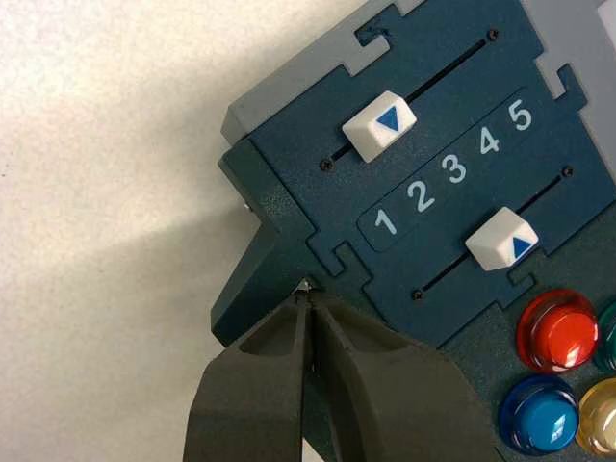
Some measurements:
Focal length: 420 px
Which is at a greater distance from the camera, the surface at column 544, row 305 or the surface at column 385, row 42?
surface at column 544, row 305
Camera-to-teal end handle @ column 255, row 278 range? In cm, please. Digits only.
13.4
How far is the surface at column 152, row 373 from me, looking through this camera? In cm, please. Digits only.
21.4
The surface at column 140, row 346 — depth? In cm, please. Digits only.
21.0
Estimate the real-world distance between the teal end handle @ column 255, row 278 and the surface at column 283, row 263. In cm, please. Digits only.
1.0
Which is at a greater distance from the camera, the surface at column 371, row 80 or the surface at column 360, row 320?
surface at column 371, row 80
